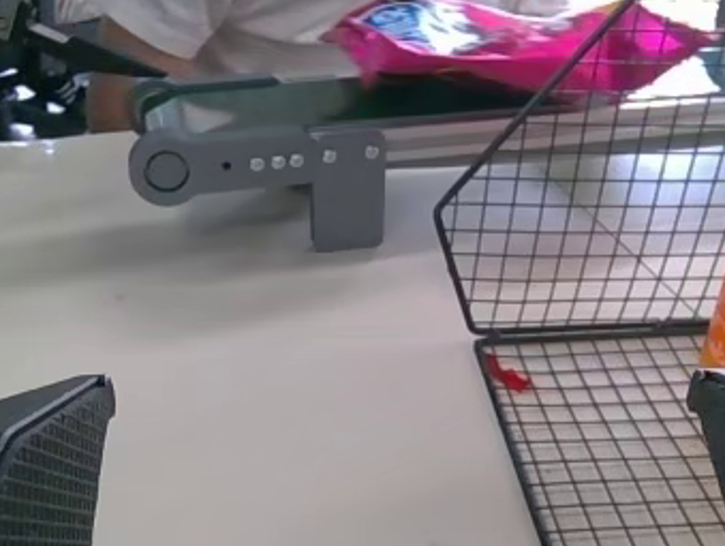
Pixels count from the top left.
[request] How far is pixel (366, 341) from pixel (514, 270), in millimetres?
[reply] around 108 mm
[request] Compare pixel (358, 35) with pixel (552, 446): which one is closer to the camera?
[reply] pixel (552, 446)
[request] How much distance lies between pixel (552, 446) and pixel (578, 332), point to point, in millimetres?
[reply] around 86 mm
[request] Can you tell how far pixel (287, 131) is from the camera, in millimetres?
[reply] around 459 mm
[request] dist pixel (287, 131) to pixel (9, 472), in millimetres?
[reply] around 401 mm
